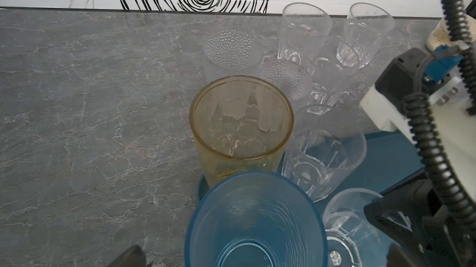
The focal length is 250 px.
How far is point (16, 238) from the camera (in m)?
0.247
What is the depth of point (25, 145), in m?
0.301
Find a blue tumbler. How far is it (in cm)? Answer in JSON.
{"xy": [255, 242], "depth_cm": 27.2}
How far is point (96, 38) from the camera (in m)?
0.426
